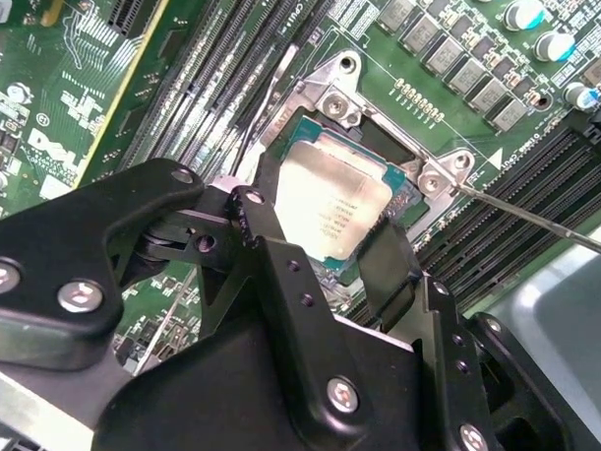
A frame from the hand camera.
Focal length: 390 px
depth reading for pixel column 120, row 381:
62 mm.
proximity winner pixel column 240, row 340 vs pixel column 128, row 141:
Pixel column 240, row 340.
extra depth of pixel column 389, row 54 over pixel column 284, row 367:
64 mm.
